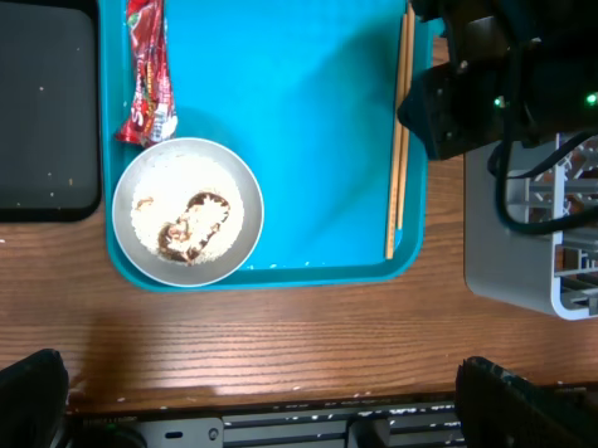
The TCP must translate sideways to align with the red snack wrapper, by 9.3 cm to the left.
Measured along the approach axis, the fingertips are short of the red snack wrapper by 26.7 cm.
Looking down the gripper's axis, the fingertips are behind the white bowl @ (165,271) by 22.6 cm.
From the hand's current position, the white bowl is to the left.
